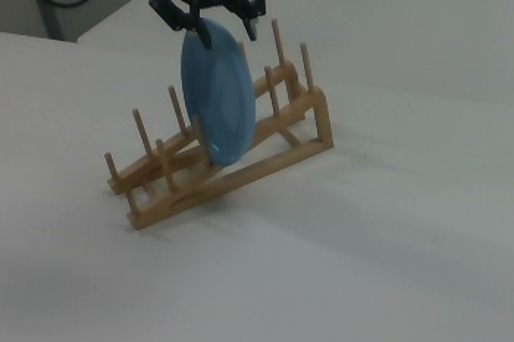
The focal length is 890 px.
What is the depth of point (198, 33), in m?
1.102
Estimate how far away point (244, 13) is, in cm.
107.8
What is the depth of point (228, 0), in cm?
105.1
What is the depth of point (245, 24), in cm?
109.4
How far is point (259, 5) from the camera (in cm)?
106.7
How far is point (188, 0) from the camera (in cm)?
105.5
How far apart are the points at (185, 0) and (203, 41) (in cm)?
7.5
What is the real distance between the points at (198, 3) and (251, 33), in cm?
8.6
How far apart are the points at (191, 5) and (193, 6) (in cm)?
0.5
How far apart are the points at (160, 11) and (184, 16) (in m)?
0.038
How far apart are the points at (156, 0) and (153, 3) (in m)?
0.005
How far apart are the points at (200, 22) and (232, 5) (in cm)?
6.9
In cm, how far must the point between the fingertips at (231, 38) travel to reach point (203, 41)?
3.7
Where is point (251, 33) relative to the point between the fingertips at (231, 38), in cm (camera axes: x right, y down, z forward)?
2.8, -0.5, -2.3
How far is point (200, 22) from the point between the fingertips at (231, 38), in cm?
4.6
